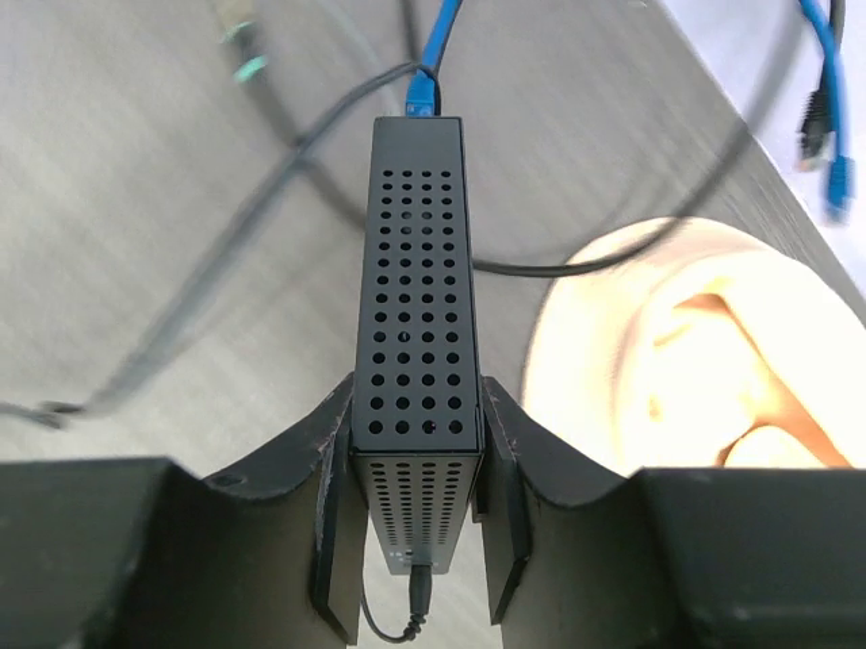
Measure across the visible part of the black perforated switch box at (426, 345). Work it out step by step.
True span ≈ 2.5 cm
Endpoints: (357, 345), (475, 345)
Span in pixels = 475 - 357 = 118 px
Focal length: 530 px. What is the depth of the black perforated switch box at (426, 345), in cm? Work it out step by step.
Distance from the camera = focal length * true span / span in pixels = 530 * 2.5 / 118 = 11.2 cm
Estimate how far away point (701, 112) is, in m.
0.37
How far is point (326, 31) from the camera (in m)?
0.30
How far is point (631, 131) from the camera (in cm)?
35.2
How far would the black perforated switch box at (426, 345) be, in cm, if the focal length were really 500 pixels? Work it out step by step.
Distance from the camera = focal length * true span / span in pixels = 500 * 2.5 / 118 = 10.6 cm
